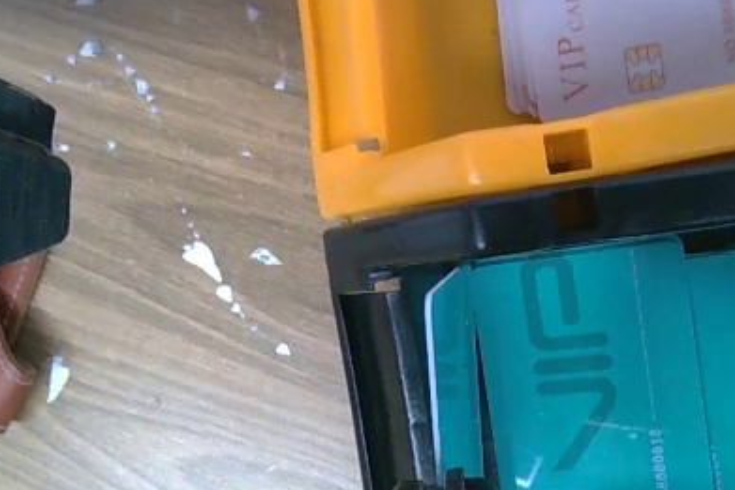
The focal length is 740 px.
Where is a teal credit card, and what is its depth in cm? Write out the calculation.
Location: (585, 329)
Endpoints: (493, 433), (702, 407)
Span in pixels = √((702 − 493)² + (433 − 407)²) = 211 px
True span ≈ 5.3 cm
Depth = focal length × true span ÷ span in pixels = 740 × 5.3 ÷ 211 = 18.6 cm
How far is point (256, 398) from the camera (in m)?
0.210
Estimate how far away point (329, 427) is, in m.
0.207
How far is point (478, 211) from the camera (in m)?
0.119
